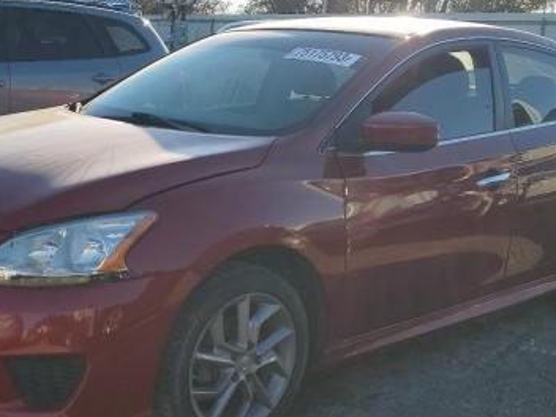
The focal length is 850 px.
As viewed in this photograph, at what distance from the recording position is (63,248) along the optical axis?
9.03 ft

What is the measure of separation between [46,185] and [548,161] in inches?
109

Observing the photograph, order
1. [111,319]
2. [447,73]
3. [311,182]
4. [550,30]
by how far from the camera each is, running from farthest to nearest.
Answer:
[550,30], [447,73], [311,182], [111,319]

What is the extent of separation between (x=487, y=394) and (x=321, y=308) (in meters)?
1.05

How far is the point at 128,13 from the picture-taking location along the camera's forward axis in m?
8.58

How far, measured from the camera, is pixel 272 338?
3.28 metres

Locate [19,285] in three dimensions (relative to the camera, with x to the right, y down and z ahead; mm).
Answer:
(-835, 247, 2702)

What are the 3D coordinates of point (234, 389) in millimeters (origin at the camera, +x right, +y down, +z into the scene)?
(-165, 685, 3194)

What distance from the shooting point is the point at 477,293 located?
14.0 feet

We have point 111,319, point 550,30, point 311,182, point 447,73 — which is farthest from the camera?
point 550,30

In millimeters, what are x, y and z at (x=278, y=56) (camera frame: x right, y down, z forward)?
(2, -723, 4077)

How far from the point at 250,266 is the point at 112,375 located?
672 millimetres

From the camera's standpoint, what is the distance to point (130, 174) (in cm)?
296

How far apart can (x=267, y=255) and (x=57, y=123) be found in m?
1.22

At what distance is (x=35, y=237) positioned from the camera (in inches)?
108

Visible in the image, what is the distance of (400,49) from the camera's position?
389 centimetres

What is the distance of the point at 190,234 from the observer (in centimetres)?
290

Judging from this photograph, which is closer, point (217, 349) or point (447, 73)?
point (217, 349)

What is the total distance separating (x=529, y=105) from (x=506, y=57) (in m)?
0.29

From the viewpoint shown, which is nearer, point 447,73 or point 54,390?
point 54,390

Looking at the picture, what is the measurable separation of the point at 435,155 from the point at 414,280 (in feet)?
1.88

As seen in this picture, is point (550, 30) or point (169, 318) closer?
point (169, 318)

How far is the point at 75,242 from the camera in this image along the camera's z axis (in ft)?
9.06
